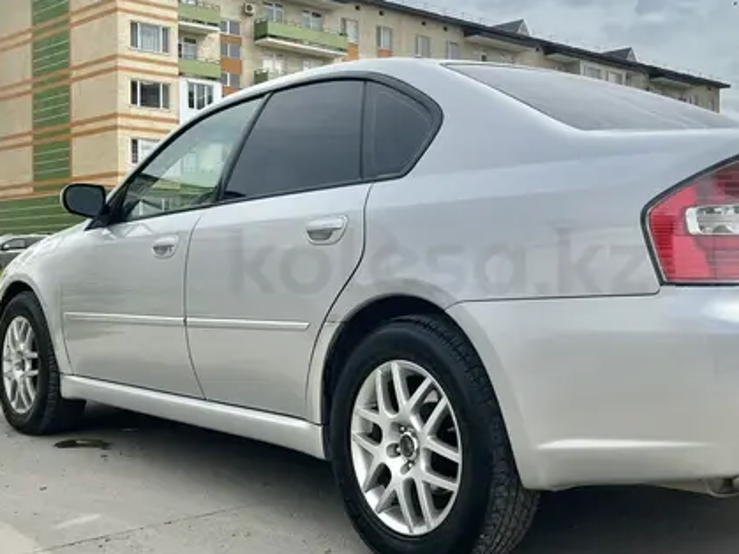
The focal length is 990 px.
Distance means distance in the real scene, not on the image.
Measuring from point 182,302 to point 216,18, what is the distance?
139 ft

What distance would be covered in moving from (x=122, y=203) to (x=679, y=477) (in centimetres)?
299

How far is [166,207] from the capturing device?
4.25 metres

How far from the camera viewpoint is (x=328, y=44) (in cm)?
4761

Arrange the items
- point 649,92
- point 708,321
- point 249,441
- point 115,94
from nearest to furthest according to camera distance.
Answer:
point 708,321 < point 649,92 < point 249,441 < point 115,94

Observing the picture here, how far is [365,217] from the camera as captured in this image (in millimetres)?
3114

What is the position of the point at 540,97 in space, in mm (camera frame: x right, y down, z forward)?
(543, -569, 3096)

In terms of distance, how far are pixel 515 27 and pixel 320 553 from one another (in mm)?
54826

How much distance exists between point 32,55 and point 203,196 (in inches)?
1788

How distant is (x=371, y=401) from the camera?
3.06 meters

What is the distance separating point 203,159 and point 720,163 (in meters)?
2.32

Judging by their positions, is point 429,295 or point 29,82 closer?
point 429,295

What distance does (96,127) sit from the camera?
139 ft

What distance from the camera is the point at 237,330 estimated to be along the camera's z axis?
359 centimetres

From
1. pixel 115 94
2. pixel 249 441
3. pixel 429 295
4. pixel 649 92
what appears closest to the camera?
pixel 429 295

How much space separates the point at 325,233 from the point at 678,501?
1699 millimetres

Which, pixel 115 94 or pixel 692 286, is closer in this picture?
pixel 692 286

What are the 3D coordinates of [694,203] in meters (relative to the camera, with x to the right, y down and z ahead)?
(0.81, -0.18, 2.42)

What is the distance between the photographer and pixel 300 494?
3.85 metres

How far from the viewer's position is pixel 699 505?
362 cm

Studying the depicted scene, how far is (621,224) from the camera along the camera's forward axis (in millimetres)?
2464

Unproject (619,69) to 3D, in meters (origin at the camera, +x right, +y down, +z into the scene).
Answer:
(15.43, -12.78, 59.70)

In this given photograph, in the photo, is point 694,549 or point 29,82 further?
point 29,82
